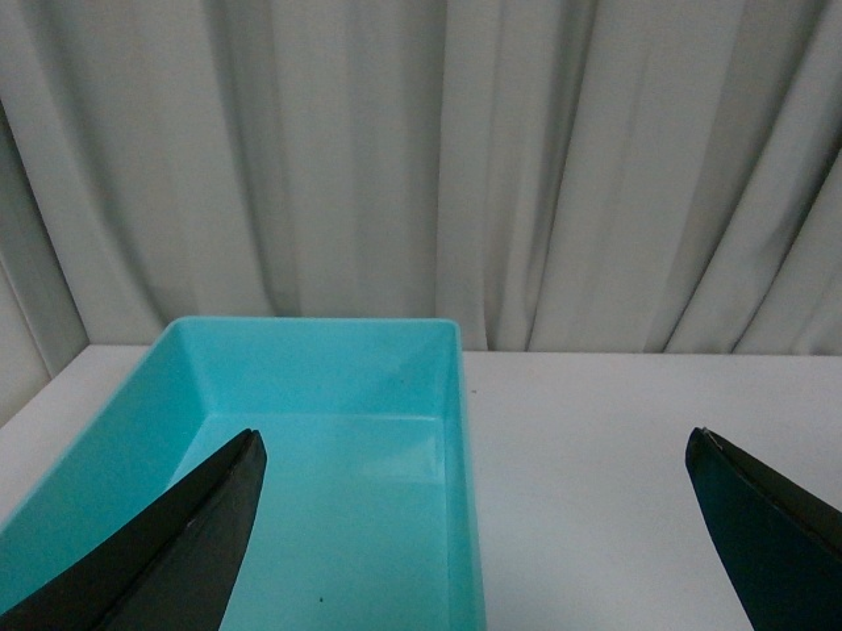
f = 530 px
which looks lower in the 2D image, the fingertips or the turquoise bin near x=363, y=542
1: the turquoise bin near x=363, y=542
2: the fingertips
1
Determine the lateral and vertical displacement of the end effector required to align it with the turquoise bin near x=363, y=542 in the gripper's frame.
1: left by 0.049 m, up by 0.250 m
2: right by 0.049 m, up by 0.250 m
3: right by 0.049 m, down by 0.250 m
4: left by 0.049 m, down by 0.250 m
4
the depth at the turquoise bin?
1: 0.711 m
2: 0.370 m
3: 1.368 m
2
